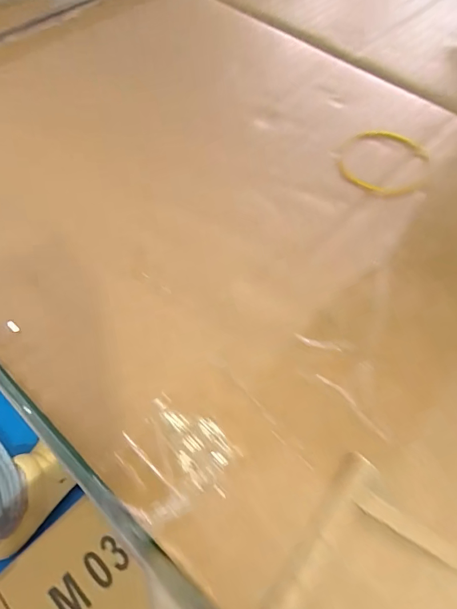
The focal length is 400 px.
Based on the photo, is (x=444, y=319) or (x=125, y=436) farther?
(x=444, y=319)

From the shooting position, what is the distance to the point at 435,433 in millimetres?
128

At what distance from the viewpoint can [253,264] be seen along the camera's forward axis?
15.9cm

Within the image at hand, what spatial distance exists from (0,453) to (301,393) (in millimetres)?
724

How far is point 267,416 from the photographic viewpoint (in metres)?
0.132

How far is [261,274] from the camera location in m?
0.158

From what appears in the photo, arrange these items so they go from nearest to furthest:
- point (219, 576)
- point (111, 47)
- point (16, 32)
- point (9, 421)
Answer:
point (219, 576)
point (16, 32)
point (111, 47)
point (9, 421)

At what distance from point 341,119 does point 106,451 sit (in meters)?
0.202

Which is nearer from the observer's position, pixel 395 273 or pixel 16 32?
pixel 395 273

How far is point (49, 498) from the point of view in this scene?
2.376ft

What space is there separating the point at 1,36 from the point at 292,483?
297 mm

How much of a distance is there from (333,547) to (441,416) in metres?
0.055

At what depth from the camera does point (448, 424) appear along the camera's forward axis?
0.130 m

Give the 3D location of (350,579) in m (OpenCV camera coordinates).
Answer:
(0.033, 0.073, 0.107)

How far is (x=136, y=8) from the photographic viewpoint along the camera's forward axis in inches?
10.79

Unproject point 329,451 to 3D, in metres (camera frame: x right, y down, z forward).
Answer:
(0.032, 0.046, 0.125)

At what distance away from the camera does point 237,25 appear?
0.295 metres

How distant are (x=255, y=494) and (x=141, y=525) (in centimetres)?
3.4

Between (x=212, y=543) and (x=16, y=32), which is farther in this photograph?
(x=16, y=32)

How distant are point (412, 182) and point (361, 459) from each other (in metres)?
0.134

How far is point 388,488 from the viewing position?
120 millimetres

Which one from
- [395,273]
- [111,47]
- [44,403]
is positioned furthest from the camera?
[111,47]

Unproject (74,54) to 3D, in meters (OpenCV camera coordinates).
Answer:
(-0.106, -0.172, 0.275)
